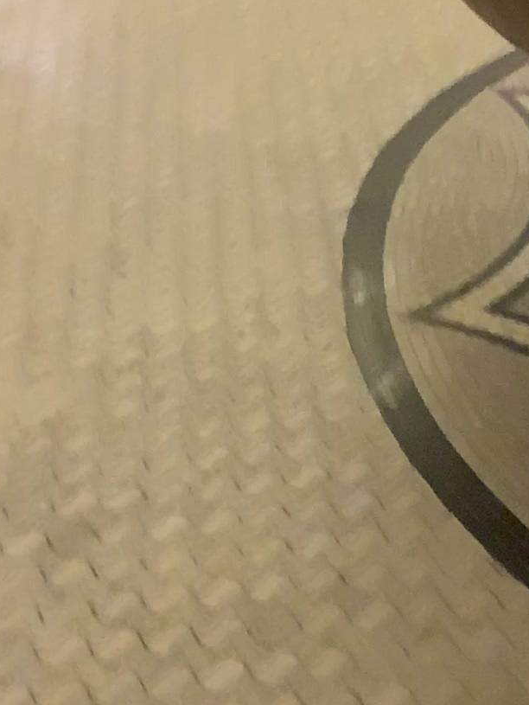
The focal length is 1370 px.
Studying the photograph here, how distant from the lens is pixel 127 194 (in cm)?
224

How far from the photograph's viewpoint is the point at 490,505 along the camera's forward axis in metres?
1.63

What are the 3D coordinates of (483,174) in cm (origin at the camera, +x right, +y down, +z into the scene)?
(36, -29, 222)

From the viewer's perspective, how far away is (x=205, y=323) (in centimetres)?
195

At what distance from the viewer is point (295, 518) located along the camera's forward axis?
1640 millimetres

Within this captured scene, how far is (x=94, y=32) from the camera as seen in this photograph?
9.00 ft

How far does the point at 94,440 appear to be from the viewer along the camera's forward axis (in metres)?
1.77

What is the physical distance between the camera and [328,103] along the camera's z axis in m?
2.45

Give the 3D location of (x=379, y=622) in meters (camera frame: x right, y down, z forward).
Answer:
(0.13, 0.29, 1.51)

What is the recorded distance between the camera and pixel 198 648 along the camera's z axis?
1495mm

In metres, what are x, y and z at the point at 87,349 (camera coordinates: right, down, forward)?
(-0.24, 0.00, 1.92)

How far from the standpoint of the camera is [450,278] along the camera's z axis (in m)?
1.99
